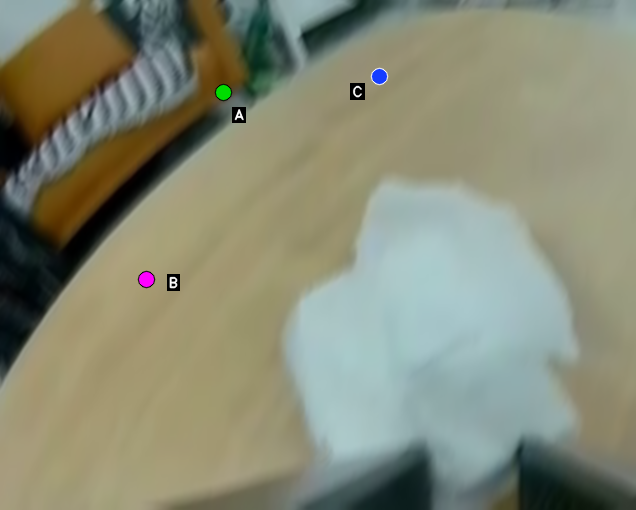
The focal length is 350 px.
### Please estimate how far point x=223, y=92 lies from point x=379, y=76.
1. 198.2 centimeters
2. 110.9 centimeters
2. 110.9 centimeters

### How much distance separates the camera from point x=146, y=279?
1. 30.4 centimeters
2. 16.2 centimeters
1. 30.4 centimeters

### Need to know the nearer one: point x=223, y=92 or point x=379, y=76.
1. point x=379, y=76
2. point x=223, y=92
1. point x=379, y=76

